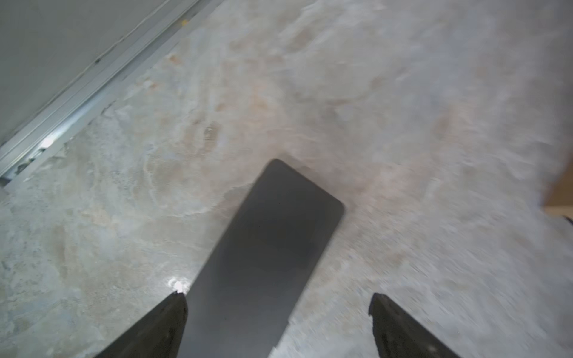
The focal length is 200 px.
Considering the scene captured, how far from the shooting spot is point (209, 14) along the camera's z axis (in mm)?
178

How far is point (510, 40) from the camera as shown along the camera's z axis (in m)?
0.205

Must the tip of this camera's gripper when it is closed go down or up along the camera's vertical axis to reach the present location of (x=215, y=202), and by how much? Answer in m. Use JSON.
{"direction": "up", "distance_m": 0.038}

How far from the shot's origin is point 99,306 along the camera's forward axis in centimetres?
14.8

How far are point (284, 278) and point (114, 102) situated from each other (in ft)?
0.612

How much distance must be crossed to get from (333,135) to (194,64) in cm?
13.3

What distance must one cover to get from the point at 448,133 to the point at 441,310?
0.148m

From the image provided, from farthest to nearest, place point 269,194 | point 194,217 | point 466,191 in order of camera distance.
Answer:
1. point 466,191
2. point 194,217
3. point 269,194

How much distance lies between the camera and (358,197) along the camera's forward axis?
17.5 cm

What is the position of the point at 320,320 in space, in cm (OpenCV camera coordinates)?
(3.3, 10.2, 16.1)

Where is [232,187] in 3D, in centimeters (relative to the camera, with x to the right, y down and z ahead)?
(-3.9, 0.1, 16.6)

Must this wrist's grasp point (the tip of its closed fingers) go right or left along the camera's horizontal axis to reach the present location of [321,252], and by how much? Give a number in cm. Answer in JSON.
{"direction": "right", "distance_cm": 2.9}

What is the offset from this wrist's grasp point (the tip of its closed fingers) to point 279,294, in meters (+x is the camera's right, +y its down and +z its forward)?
(0.000, 0.018, 0.040)

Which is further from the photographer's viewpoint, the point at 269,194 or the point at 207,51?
the point at 207,51

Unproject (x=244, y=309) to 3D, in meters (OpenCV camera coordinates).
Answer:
(-0.023, 0.076, 0.133)

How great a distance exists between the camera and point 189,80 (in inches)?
6.73

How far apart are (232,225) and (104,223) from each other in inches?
4.09

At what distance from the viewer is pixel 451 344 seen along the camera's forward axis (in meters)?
0.169

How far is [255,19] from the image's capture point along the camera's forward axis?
0.594ft

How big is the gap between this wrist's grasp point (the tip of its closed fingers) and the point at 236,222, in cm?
5.8

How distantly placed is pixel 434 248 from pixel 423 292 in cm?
3.6

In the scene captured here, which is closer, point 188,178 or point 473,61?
point 188,178

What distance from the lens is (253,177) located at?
6.61 inches

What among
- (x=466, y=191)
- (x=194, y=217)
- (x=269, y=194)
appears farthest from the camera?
(x=466, y=191)

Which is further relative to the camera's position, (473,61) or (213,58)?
(473,61)

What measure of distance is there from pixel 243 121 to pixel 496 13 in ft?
0.921

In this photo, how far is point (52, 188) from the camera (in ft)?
0.501
